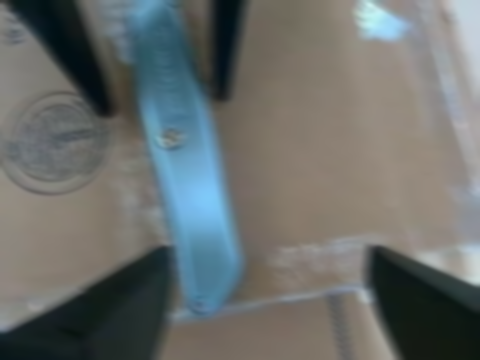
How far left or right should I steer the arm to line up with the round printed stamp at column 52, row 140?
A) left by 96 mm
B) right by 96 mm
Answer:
A
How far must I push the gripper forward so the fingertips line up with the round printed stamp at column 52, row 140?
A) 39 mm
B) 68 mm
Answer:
B
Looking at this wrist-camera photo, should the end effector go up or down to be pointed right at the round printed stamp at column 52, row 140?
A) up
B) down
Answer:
A
